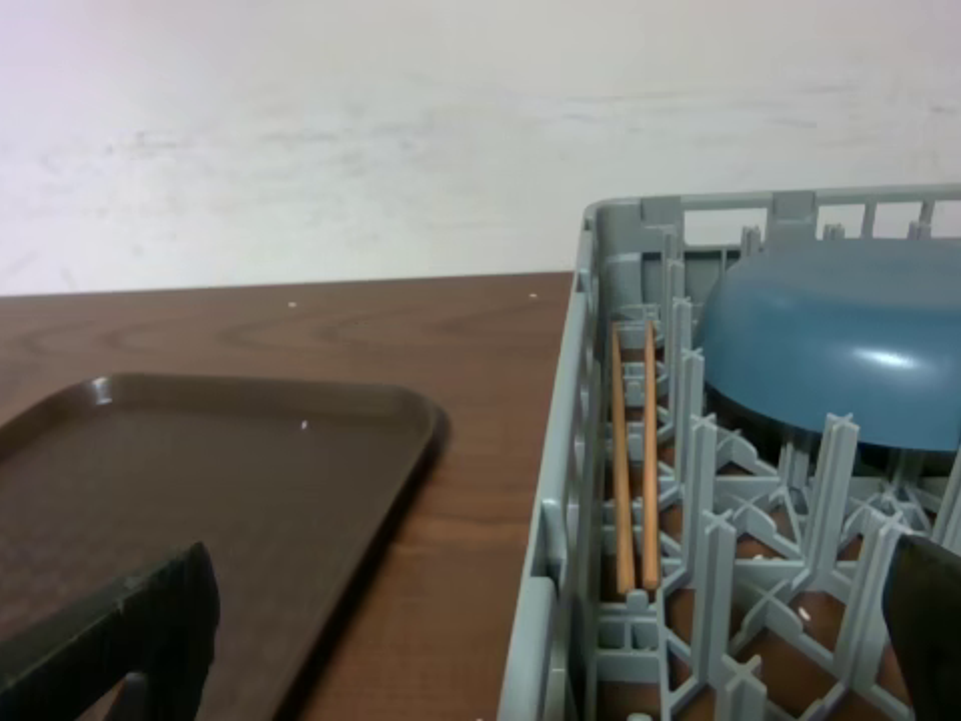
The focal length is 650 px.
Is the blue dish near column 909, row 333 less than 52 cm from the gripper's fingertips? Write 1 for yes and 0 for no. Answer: 1
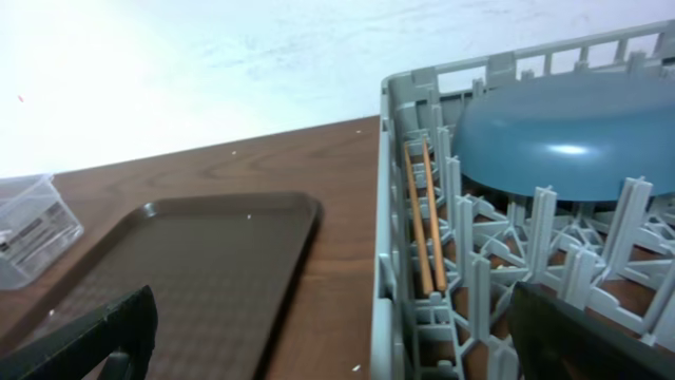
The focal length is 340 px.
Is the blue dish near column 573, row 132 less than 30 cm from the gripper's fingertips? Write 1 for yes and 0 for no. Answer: 1
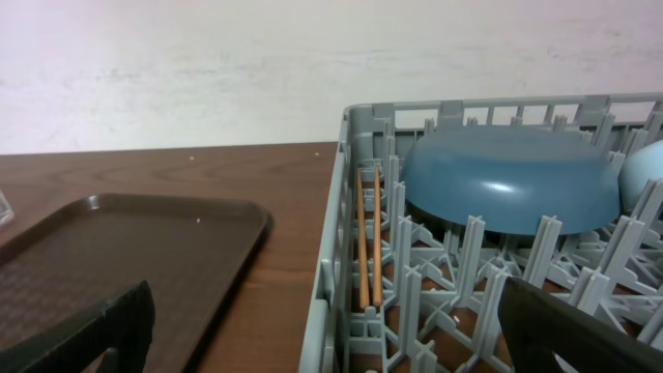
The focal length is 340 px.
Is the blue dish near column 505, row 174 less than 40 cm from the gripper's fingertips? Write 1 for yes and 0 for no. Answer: 1
